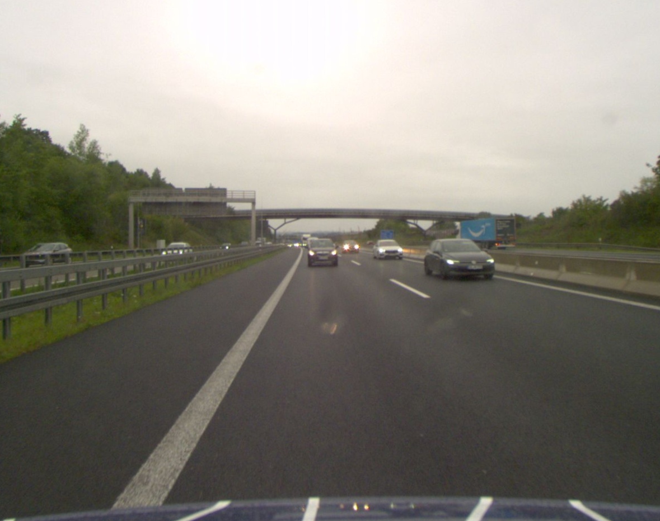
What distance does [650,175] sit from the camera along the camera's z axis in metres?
56.5

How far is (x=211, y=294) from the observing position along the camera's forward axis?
15808mm

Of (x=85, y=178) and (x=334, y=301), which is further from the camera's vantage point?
(x=85, y=178)

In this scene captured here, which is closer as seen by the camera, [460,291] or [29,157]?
[460,291]

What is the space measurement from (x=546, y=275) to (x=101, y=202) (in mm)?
54625

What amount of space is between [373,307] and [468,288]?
484 centimetres

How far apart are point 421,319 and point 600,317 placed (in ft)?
11.1

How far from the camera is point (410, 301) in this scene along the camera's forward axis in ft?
43.5

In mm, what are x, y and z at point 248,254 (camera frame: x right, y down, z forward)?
(-6042, -407, 36784)

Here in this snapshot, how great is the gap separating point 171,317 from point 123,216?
218 ft

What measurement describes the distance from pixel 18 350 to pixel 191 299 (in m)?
7.06

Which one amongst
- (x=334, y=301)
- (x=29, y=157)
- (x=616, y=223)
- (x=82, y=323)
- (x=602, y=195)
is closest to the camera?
(x=82, y=323)

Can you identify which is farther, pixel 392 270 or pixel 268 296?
pixel 392 270

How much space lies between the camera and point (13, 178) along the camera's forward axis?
4257 cm

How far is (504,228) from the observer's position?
200ft

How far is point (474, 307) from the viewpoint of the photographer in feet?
39.2

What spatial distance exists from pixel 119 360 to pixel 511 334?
6247 millimetres

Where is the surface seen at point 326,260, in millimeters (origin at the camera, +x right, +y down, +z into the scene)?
(-293, -6, 30456)

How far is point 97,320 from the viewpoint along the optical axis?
11.4 meters

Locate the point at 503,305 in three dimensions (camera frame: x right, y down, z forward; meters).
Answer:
(4.00, 1.05, 12.05)

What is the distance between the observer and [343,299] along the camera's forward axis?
13.9 m

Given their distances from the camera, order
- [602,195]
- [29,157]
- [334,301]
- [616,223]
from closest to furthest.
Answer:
[334,301], [29,157], [616,223], [602,195]

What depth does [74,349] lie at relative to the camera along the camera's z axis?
27.0ft
